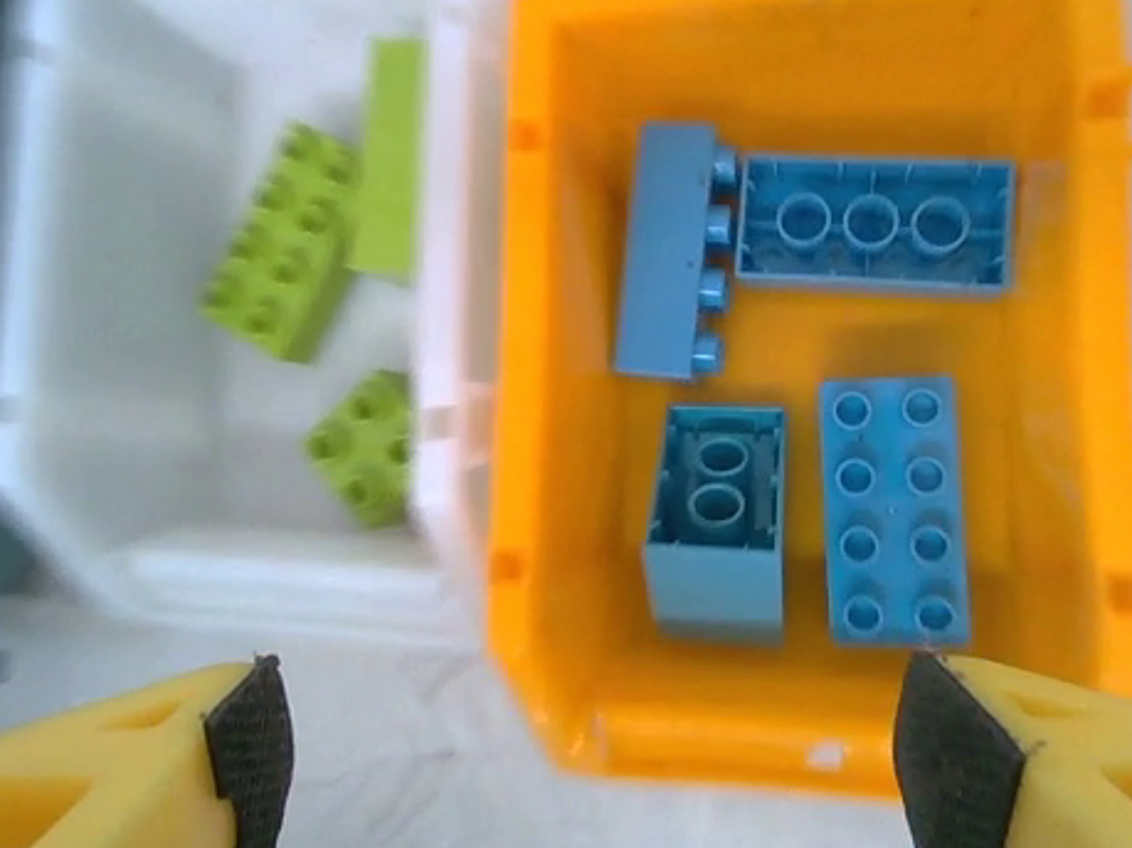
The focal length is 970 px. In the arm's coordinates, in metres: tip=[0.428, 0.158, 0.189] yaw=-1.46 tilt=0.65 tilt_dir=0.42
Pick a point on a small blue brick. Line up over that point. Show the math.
Small blue brick: pixel (716, 528)
Spot straight below the gripper: (720, 585)
Error right in the image ≈ -0.001 m
Error up in the image ≈ 0.013 m
Image right, in the arm's axes = (cos(yaw), sin(yaw)) = (cos(-1.46), sin(-1.46)) = (0.111, -0.994)
Image up, in the arm's axes = (-sin(yaw), cos(yaw)) = (0.994, 0.111)
Move = error right · image right + error up · image up = -0.001 · (0.111, -0.994) + 0.013 · (0.994, 0.111) = (0.013, 0.002) m
New position = tip + move = (0.428, 0.158) + (0.013, 0.002) = (0.441, 0.160) m
Length of the move = √(0.013² + 0.002²) = 0.013 m
Lined up already (within 0.02 m)? 0.013 < 0.02, so yes
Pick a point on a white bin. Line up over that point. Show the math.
White bin: pixel (183, 23)
Spot straight below the gripper: (720, 585)
Error right in the image ≈ -0.145 m
Error up in the image ≈ 0.154 m
Image right, in the arm's axes = (cos(yaw), sin(yaw)) = (cos(-1.46), sin(-1.46)) = (0.111, -0.994)
Image up, in the arm's axes = (-sin(yaw), cos(yaw)) = (0.994, 0.111)
Move = error right · image right + error up · image up = -0.145 · (0.111, -0.994) + 0.154 · (0.994, 0.111) = (0.137, 0.161) m
New position = tip + move = (0.428, 0.158) + (0.137, 0.161) = (0.565, 0.319) m
Length of the move = √(0.137² + 0.161²) = 0.211 m
Lined up already (within 0.02 m)? 0.211 ≥ 0.02, so no
